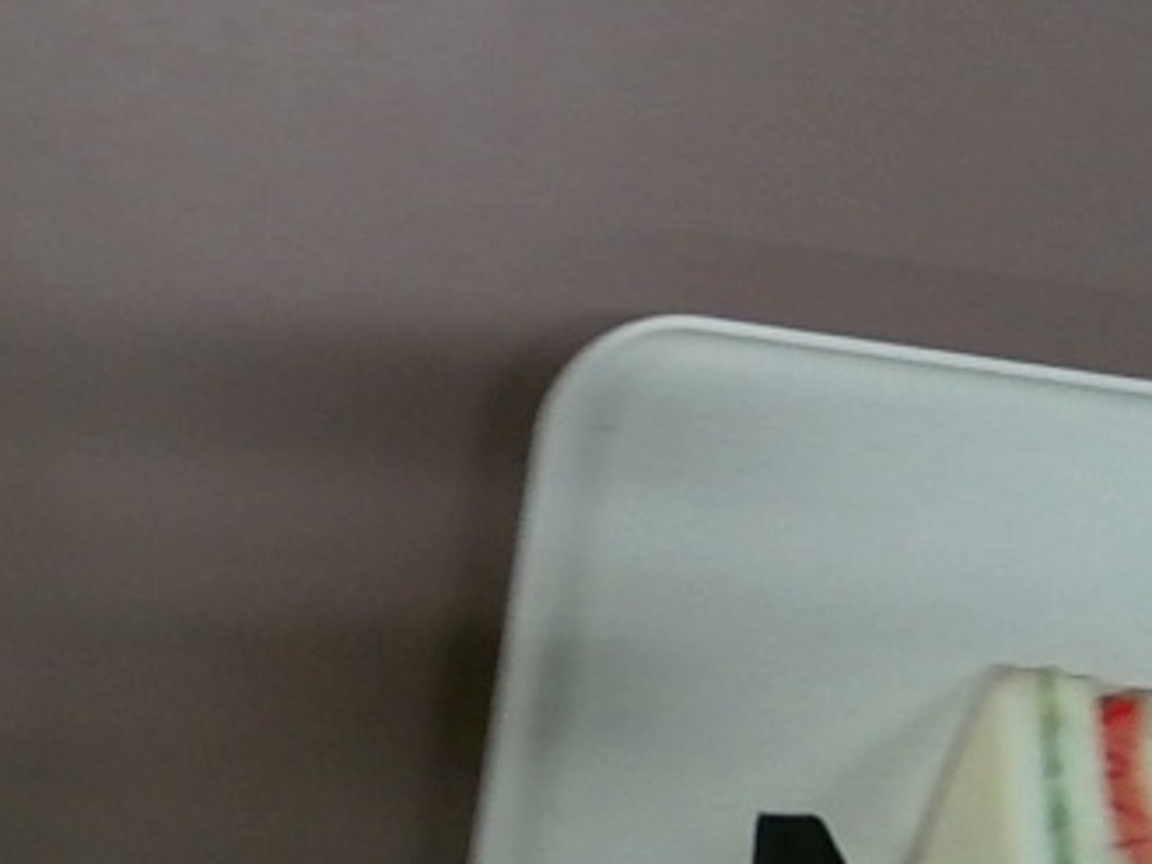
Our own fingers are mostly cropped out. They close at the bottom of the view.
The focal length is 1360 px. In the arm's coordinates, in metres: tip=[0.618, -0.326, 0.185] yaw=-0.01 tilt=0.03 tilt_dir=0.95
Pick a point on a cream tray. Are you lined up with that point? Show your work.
Cream tray: pixel (737, 589)
Where the gripper would land: (401, 499)
Gap right in the image ≈ 0.084 m
Gap up in the image ≈ -0.025 m
Image right, in the arm's axes = (cos(yaw), sin(yaw)) = (cos(-0.01), sin(-0.01)) = (1.000, -0.010)
Image up, in the arm's axes = (-sin(yaw), cos(yaw)) = (0.010, 1.000)
Move = gap right * image right + gap up * image up = 0.084 * (1.000, -0.010) + (-0.025) * (0.010, 1.000) = (0.084, -0.026) m
Target = tip + move = (0.618, -0.326) + (0.084, -0.026) = (0.702, -0.352) m
Length of the move = sqrt(0.084^2 + (-0.026)^2) = 0.088 m
Lined up (within 0.02 m)? 0.088 >= 0.02, so no
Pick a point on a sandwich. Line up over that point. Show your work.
Sandwich: pixel (1090, 851)
Where the gripper would land: (401, 499)
Gap right in the image ≈ 0.164 m
Gap up in the image ≈ -0.082 m
Image right, in the arm's axes = (cos(yaw), sin(yaw)) = (cos(-0.01), sin(-0.01)) = (1.000, -0.010)
Image up, in the arm's axes = (-sin(yaw), cos(yaw)) = (0.010, 1.000)
Move = gap right * image right + gap up * image up = 0.164 * (1.000, -0.010) + (-0.082) * (0.010, 1.000) = (0.163, -0.084) m
Target = tip + move = (0.618, -0.326) + (0.163, -0.084) = (0.781, -0.410) m
Length of the move = sqrt(0.163^2 + (-0.084)^2) = 0.183 m
Lined up before moving (within 0.02 m)? 0.183 >= 0.02, so no
